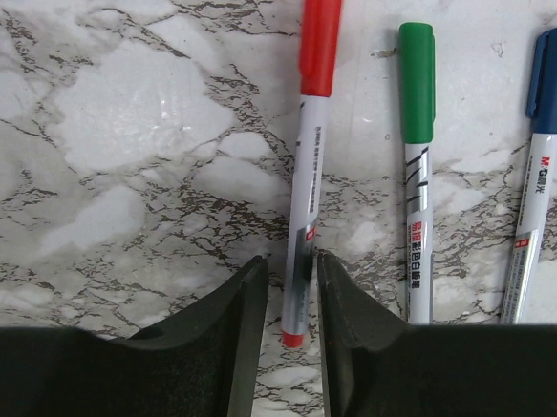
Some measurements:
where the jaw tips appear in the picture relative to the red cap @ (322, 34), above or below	below
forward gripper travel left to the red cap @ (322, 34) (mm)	41
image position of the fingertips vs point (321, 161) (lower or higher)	lower
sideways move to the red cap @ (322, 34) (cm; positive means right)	1.2
